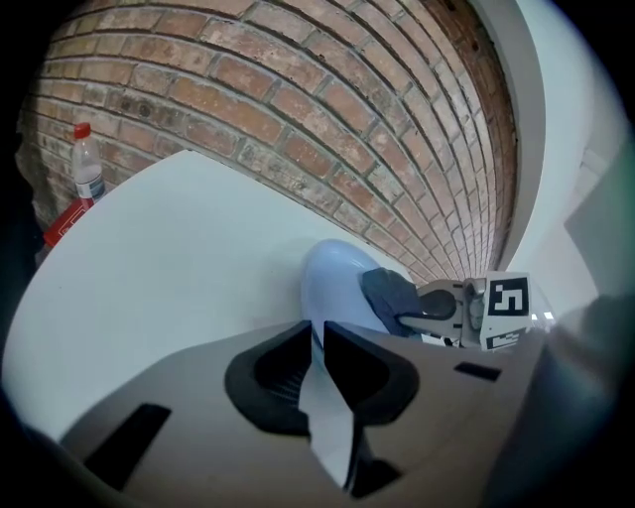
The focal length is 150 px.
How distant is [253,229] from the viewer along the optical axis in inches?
8.29

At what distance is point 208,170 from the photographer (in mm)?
210

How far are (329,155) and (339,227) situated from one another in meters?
0.19

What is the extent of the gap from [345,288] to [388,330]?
0.341 feet

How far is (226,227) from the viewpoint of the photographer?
178 mm

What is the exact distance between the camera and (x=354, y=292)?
0.23 m

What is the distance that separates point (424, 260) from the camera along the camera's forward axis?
2.013ft

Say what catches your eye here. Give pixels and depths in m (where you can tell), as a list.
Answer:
- bottle (86, 164)
- cloth (389, 291): 0.228 m

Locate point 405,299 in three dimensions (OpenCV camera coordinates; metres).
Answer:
(0.143, 0.078, 0.213)

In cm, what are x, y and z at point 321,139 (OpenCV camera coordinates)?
(1.3, -21.2, 25.0)

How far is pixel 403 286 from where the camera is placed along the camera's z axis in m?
0.22

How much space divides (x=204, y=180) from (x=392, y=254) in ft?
1.93

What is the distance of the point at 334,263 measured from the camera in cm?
23.7

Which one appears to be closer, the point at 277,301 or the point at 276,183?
the point at 277,301

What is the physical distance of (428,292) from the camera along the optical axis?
8.20 inches

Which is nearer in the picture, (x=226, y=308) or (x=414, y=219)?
(x=226, y=308)

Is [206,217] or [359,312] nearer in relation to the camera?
[206,217]

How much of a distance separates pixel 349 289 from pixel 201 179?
0.29 metres
